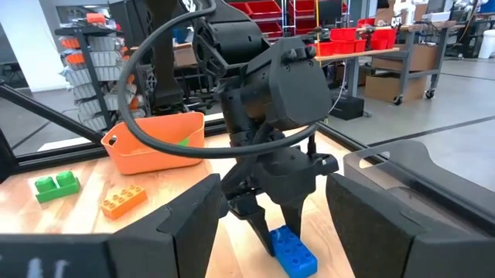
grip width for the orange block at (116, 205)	3.0 cm.
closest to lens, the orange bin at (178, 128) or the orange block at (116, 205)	The orange block.
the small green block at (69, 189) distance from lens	46.3 cm.
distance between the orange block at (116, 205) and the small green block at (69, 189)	14.6 cm.
